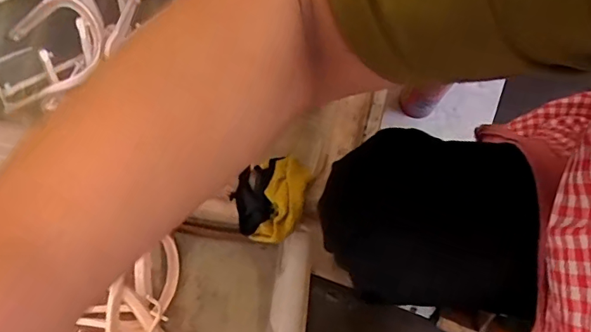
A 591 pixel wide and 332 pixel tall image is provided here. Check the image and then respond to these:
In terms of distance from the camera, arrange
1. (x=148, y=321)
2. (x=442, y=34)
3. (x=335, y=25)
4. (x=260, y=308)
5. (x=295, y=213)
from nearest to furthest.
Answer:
(x=442, y=34), (x=335, y=25), (x=295, y=213), (x=148, y=321), (x=260, y=308)

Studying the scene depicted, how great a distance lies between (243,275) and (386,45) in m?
0.657

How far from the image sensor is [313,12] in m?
0.205

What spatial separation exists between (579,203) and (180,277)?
2.207ft

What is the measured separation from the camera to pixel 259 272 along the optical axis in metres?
0.799

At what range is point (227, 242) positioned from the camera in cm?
80.2

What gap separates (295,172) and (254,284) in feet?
1.042

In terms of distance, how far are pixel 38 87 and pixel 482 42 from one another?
75.9 cm

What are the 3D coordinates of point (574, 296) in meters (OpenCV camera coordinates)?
(0.138, 0.064, 0.232)

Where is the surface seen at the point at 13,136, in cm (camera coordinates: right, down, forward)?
(-35.7, -3.7, 59.6)

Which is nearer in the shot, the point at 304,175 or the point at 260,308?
the point at 304,175

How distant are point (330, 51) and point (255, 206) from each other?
363 mm

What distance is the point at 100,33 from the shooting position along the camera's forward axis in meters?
0.738

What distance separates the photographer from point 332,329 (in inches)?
31.21

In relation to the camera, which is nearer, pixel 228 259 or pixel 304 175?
pixel 304 175

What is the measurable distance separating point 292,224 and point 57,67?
0.472m

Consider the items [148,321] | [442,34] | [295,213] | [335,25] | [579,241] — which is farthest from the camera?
[148,321]

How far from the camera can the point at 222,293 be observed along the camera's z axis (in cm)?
80.5

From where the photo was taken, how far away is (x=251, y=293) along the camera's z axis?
0.787 metres

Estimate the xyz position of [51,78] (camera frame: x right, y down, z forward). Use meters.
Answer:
(-0.378, -0.136, 0.728)

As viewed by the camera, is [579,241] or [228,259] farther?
[228,259]

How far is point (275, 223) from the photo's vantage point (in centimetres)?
54.3

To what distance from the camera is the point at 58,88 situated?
0.698m
